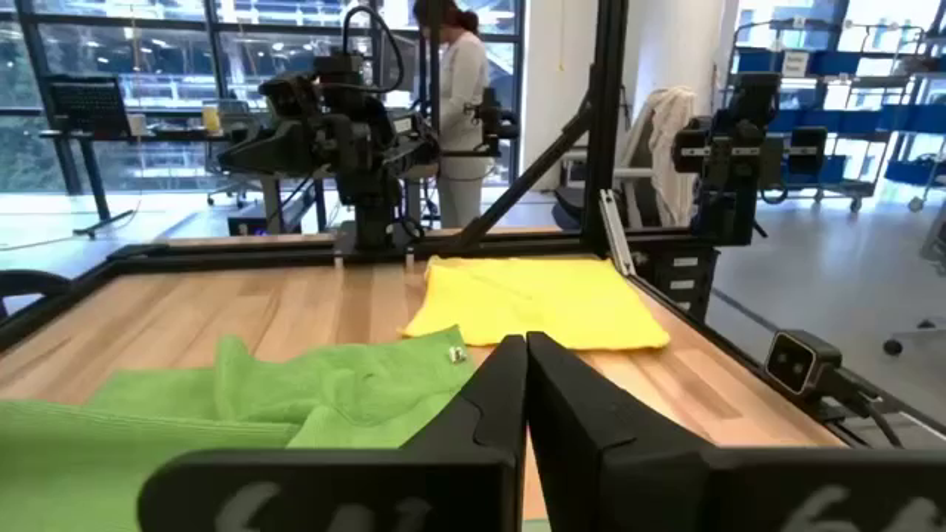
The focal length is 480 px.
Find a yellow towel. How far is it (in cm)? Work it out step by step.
Location: (566, 297)
Edge pixels: (423, 304), (643, 304)
Apparent size = 643 - 423 = 220 px
Real size ≈ 27.5 cm
Distance = focal length × real size / apparent size = 480 × 27.5 / 220 = 60.0 cm
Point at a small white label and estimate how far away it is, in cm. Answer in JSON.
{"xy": [795, 58], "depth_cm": 372.6}
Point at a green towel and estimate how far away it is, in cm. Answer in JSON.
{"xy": [349, 398], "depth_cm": 40.3}
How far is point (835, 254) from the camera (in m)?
3.34
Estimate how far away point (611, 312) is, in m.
0.57
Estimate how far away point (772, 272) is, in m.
3.00
